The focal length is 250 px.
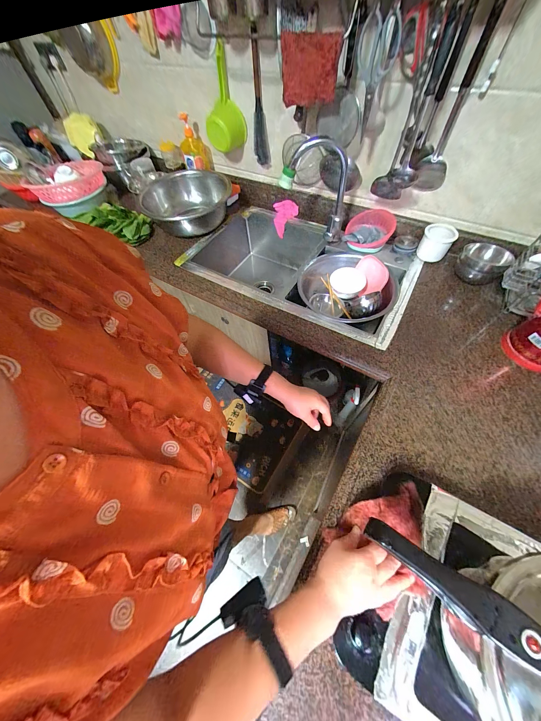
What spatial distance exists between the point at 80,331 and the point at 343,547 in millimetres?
464

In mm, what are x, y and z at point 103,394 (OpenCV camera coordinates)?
(-131, 27, 192)

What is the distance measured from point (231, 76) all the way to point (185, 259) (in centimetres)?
58.3

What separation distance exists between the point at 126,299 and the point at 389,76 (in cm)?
97.2

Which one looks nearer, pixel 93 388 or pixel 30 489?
pixel 30 489

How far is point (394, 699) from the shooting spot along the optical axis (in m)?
0.350

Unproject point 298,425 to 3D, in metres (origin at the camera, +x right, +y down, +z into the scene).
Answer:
(0.158, 0.363, 1.375)

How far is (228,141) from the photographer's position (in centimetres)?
93.4

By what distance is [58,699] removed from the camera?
14.1 centimetres

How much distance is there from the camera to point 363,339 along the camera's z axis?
74.0cm

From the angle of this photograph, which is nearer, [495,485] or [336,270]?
[495,485]

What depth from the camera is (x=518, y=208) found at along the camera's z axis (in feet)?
2.433

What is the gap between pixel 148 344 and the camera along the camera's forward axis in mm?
247

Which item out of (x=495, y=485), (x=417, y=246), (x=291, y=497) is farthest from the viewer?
(x=291, y=497)

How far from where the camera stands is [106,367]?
201mm

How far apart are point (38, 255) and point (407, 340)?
796 mm

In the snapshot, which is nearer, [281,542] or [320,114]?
[320,114]

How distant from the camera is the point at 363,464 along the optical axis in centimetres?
56.5

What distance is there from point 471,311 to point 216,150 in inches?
44.04

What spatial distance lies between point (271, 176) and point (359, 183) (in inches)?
14.32

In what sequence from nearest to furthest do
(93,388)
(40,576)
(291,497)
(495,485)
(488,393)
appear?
(40,576), (93,388), (495,485), (488,393), (291,497)

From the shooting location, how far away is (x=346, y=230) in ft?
3.211

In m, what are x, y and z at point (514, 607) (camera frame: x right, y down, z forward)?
(0.268, 0.272, 0.270)
